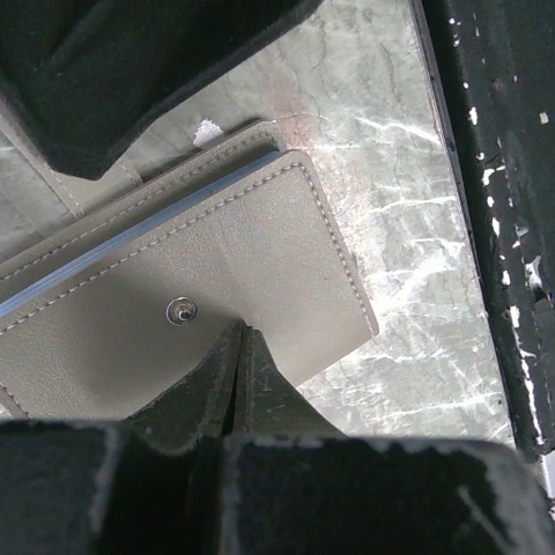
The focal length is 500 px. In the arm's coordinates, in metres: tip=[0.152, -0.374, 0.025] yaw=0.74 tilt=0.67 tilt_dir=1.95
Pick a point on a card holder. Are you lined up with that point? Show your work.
Card holder: pixel (243, 259)
Where the gripper would land if lowered vertically: (232, 320)
Gap right in the image ≈ 0.002 m
Gap up in the image ≈ 0.023 m
Image right, in the arm's axes = (cos(yaw), sin(yaw)) = (cos(0.74), sin(0.74)) = (0.738, 0.674)
Image up, in the arm's axes = (-sin(yaw), cos(yaw)) = (-0.674, 0.738)
Move = gap right * image right + gap up * image up = 0.002 * (0.738, 0.674) + 0.023 * (-0.674, 0.738) = (-0.014, 0.018) m
Target = tip + move = (0.152, -0.374) + (-0.014, 0.018) = (0.138, -0.356) m
Length of the move = sqrt((-0.014)^2 + 0.018^2) = 0.023 m
Lined up (within 0.02 m)? 0.023 >= 0.02, so no
